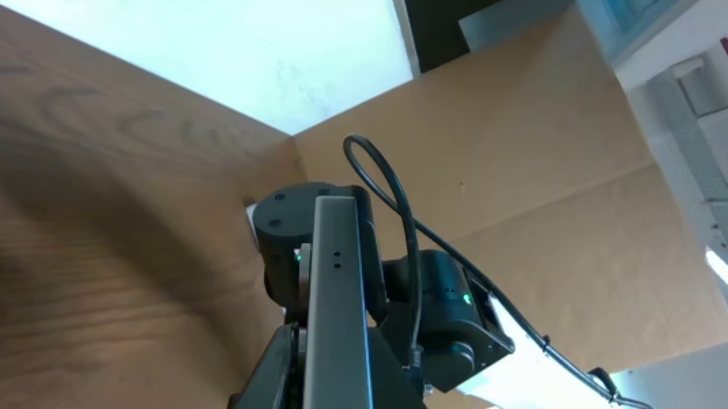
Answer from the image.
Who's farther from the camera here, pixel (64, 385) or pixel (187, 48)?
pixel (187, 48)
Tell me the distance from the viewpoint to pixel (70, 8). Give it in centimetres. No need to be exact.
45
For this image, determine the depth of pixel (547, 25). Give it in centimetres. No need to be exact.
104
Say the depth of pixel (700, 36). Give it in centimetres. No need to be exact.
228
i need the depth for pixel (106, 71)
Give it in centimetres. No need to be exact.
52
